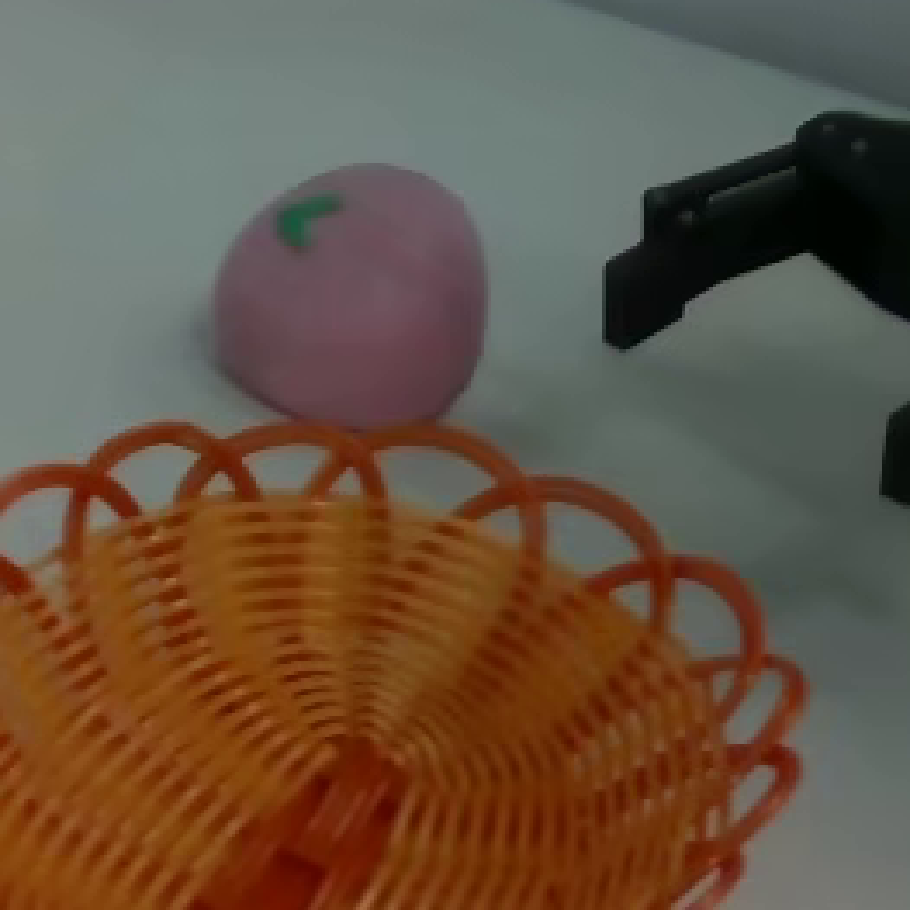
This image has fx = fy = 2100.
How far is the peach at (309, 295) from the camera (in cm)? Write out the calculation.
True size ≈ 6.0 cm
Endpoints: (212, 295), (486, 295)
Apparent size = 486 − 212 = 274 px
Depth = focal length × true size / apparent size = 2100 × 6.0 / 274 = 46.0 cm
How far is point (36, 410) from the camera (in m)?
0.445
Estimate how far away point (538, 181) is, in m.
0.651
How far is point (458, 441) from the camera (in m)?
0.379
